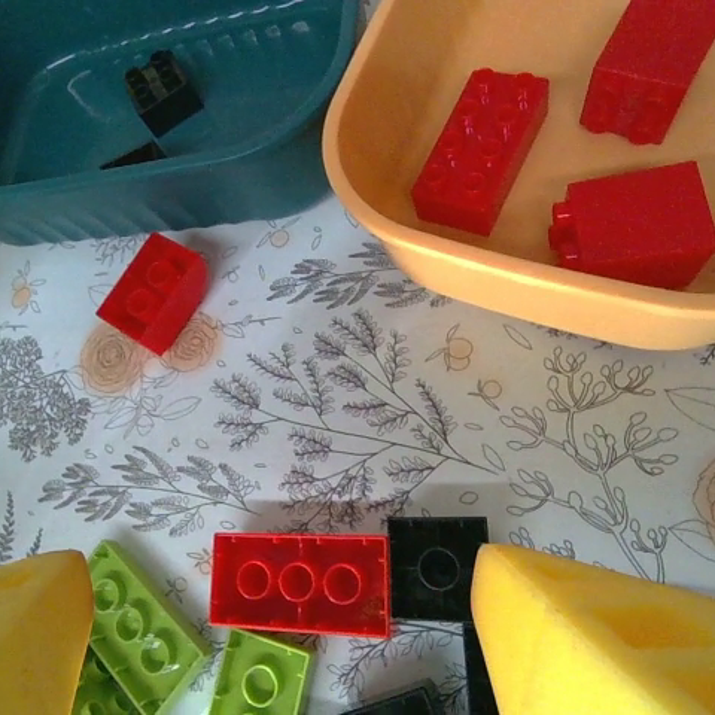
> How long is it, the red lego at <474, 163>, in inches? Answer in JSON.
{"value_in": 2.5}
